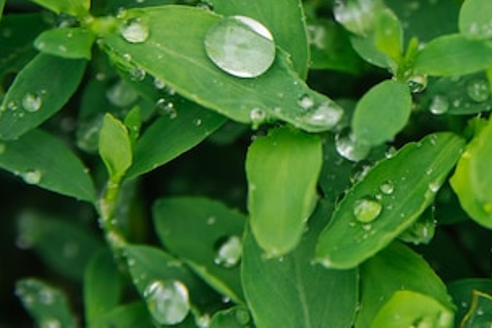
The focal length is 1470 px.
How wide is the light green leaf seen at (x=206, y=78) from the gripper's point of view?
The light green leaf seen at (x=206, y=78): about 0.3 in.
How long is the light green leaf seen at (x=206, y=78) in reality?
Probably 0.7 in.
